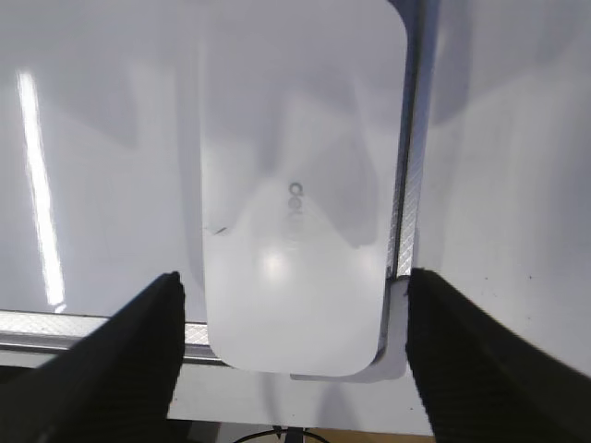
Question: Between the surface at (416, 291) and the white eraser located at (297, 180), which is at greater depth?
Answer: white eraser located at (297, 180)

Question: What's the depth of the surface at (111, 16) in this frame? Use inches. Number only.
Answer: 6.6

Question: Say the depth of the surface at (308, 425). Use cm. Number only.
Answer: 22.2

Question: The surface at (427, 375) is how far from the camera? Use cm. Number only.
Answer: 10.7

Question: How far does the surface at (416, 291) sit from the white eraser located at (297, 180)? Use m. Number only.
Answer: 0.050

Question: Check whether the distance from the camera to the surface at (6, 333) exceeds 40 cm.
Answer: no

